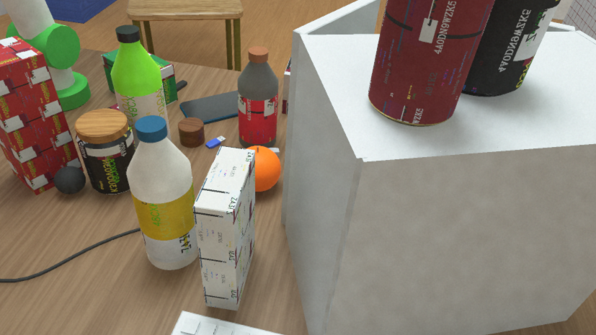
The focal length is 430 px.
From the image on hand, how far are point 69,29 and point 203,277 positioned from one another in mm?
518

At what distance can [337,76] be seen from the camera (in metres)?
0.35

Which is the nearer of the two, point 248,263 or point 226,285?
point 226,285

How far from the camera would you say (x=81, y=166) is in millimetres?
652

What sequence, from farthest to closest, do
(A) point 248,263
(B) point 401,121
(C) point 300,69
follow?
1. (A) point 248,263
2. (C) point 300,69
3. (B) point 401,121

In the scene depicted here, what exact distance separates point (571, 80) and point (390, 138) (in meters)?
0.21

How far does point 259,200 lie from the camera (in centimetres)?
63.9

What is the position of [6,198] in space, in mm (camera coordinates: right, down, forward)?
(-412, 44, 609)

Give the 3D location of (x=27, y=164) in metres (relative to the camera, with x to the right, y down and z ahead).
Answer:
(-0.367, -0.004, 0.583)

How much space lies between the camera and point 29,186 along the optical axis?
2.023 ft

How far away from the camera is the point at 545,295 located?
0.46 metres

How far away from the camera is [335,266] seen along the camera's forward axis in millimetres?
350

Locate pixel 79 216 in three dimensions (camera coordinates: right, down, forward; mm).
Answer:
(-301, 68, 593)

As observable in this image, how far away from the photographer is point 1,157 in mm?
672

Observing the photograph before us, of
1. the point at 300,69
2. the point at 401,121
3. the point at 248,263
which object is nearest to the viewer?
the point at 401,121

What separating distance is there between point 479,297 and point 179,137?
1.678 feet

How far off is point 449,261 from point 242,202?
20.3 cm

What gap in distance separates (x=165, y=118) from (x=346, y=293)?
42.1 cm

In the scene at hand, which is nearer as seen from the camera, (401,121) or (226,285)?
(401,121)

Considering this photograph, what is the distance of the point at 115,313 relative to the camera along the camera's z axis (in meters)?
0.49

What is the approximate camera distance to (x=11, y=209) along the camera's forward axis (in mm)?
595

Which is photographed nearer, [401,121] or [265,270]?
[401,121]

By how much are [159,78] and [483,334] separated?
543 mm
